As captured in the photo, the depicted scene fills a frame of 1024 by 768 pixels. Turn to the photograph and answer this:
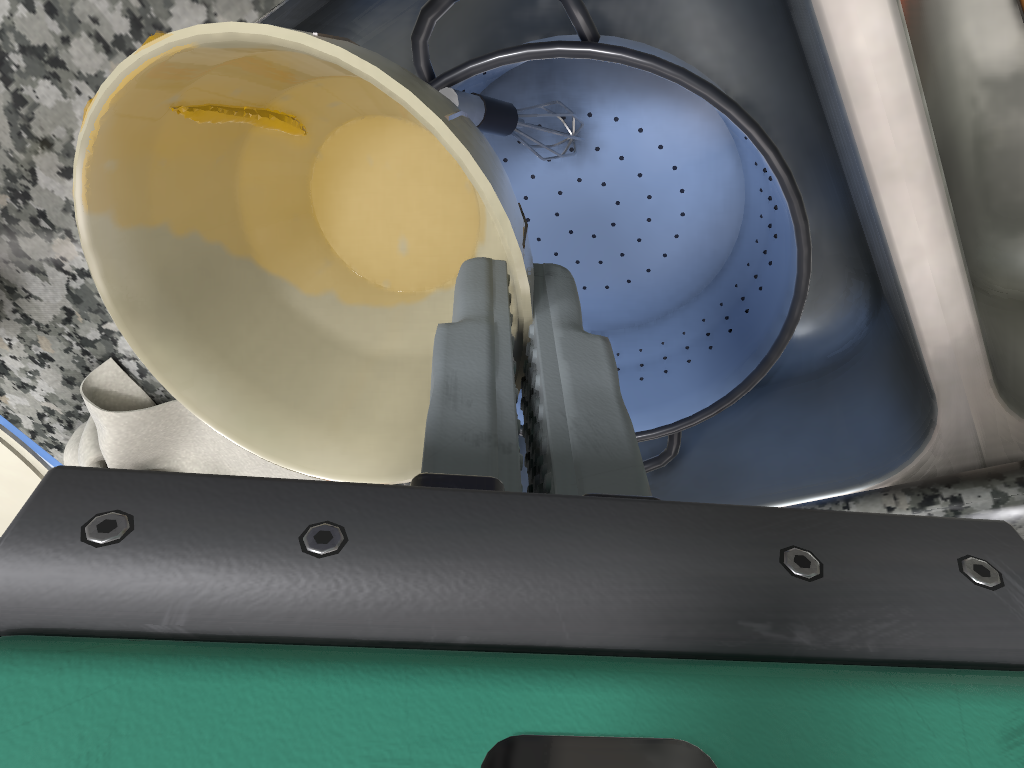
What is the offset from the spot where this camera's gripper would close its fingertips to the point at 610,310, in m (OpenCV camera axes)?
(0.070, -0.032, 0.338)

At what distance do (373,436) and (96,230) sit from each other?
79 mm

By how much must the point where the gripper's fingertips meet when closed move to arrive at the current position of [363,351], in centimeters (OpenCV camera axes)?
(-4.3, 1.0, 4.0)

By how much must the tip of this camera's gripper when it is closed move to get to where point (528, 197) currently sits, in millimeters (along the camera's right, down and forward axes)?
(11, -101, 294)

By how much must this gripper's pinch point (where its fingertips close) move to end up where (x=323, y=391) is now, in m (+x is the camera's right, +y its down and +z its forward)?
(-0.052, 0.022, 0.032)

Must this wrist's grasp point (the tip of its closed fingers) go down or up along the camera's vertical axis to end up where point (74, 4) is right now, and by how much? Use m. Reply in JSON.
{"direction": "up", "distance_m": 0.129}

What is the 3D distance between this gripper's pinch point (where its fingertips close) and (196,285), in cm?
8.5

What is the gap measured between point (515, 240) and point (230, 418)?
0.10 metres

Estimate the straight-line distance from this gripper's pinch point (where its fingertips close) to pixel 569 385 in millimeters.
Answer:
49

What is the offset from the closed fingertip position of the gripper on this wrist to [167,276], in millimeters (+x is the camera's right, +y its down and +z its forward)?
(-86, -7, 14)

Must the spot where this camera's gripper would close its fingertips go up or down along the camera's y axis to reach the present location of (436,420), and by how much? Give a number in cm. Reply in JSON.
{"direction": "down", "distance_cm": 2.5}

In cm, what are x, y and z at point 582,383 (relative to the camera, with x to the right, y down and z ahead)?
(1.2, 0.0, 12.1)

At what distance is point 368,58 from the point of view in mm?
124

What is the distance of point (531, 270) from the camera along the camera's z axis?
14.4cm

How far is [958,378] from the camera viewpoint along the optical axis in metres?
0.33

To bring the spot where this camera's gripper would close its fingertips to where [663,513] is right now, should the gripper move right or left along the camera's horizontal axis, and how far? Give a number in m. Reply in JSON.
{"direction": "right", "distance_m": 0.017}

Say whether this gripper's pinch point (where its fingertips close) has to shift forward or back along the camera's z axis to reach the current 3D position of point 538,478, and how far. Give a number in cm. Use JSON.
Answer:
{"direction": "back", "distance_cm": 4.8}

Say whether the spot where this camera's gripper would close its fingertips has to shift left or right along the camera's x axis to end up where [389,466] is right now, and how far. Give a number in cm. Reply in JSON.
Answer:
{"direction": "left", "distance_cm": 3.0}

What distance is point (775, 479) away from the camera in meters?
0.42

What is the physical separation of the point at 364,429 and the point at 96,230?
77 mm
